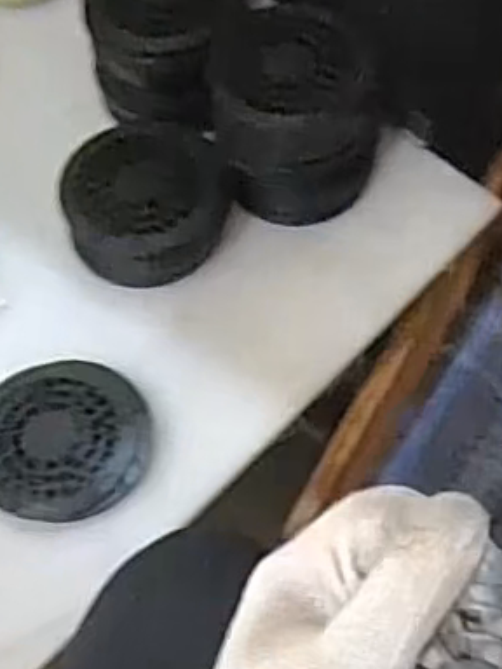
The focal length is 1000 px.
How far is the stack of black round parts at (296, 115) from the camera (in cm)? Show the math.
Edges: (292, 3), (292, 226)
Physical size ≈ 14.3 cm
Size in pixels = 226 - 3 = 223 px
Distance from the camera = focal length × physical size / size in pixels = 1000 × 14.3 / 223 = 64.1 cm
